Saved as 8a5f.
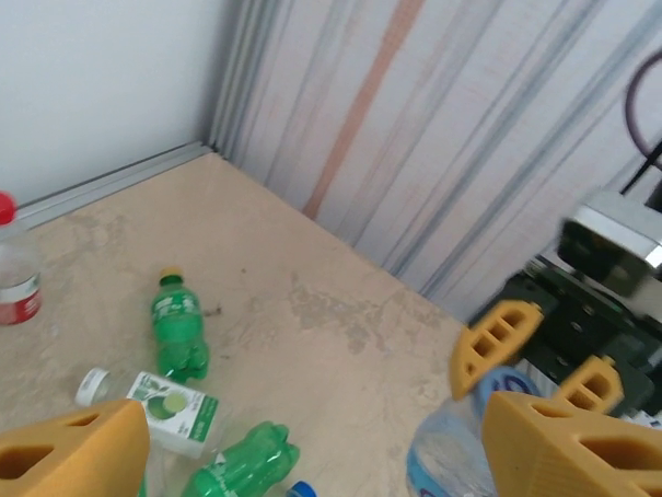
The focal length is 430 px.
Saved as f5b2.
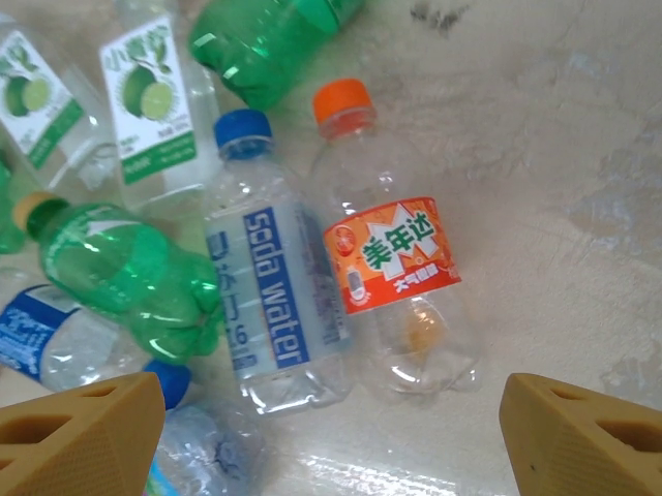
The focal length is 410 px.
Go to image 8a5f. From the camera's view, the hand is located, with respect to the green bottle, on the right.
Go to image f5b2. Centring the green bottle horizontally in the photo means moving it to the right.
